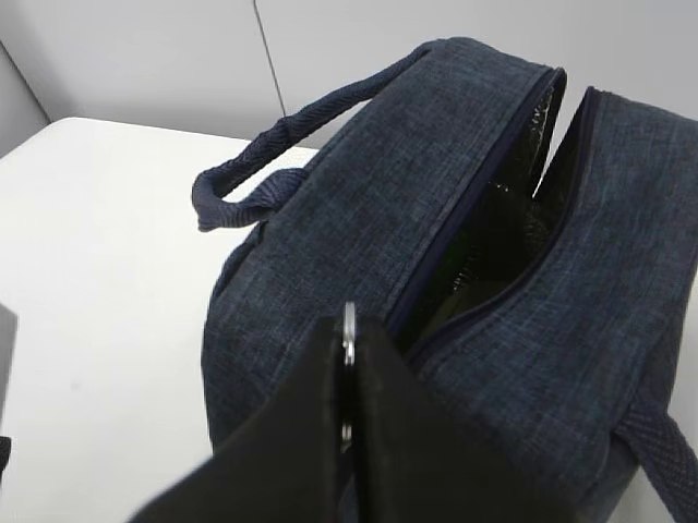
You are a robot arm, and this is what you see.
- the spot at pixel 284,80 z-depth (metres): 0.61
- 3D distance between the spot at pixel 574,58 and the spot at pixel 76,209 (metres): 0.50
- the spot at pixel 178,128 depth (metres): 0.75
